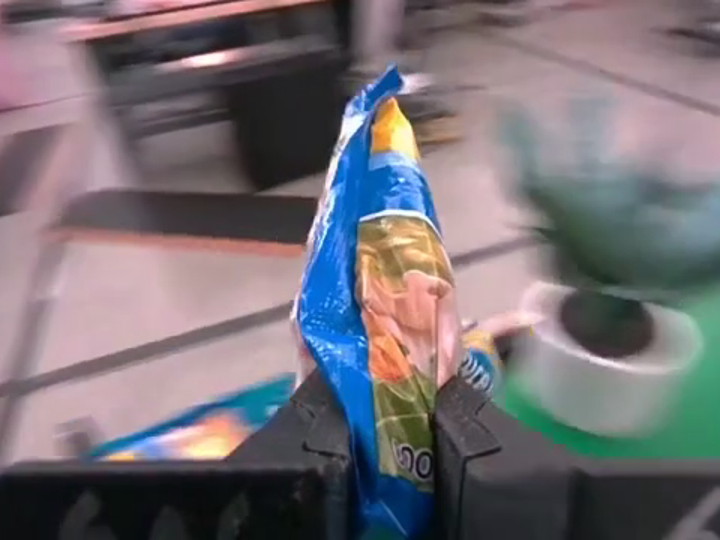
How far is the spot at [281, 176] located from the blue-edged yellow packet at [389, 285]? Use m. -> About 2.53 metres.
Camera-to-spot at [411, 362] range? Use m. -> 0.08 metres or so.
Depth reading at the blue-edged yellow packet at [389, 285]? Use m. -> Depth: 0.08 metres.
